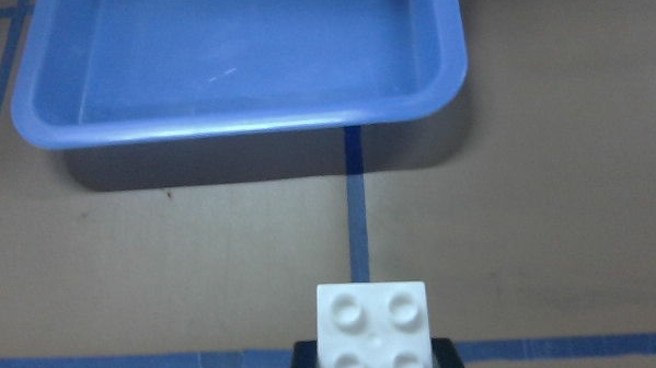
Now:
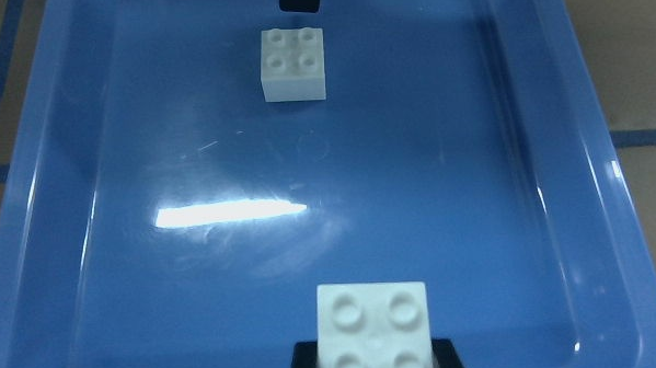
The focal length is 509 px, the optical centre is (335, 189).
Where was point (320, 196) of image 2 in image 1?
[250, 10]
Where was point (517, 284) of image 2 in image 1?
[382, 58]
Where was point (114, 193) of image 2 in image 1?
[111, 15]
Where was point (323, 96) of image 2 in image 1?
out of view
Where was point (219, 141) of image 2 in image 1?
out of view
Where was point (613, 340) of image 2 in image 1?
[431, 74]
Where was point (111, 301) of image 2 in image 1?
[105, 77]
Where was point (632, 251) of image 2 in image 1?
[447, 13]
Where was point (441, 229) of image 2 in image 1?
[333, 26]
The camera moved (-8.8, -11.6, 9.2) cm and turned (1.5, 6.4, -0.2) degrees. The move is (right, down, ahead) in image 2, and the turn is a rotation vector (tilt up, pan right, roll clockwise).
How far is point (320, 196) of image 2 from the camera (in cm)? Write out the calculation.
In image 1: (250, 10)
Lens distortion: small
Without the rotation = (250, 10) rotated by (-1.5, -6.4, 0.2) degrees = (192, 20)
Parallax in y = 20 - 196 = -176 px
Pixels from centre = 20 - 189 = -169 px
Depth = (focal length * move down - pixels from centre * move ahead) / parallax = (509 * (-11.6) - (-169) * 9.2) / (-176) = (-5904.4 - (-1554.8)) / (-176) = -4349.6 / (-176) = 24.7 cm
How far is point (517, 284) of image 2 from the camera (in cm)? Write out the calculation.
In image 1: (382, 58)
Lens distortion: small
Without the rotation = (382, 58) rotated by (-1.5, -6.4, 0.2) degrees = (325, 73)
Parallax in y = 73 - 284 = -211 px
Pixels from centre = 73 - 189 = -116 px
Depth = (focal length * move down - pixels from centre * move ahead) / parallax = (509 * (-11.6) - (-116) * 9.2) / (-211) = (-5904.4 - (-1067.2)) / (-211) = -4837.2 / (-211) = 22.9 cm
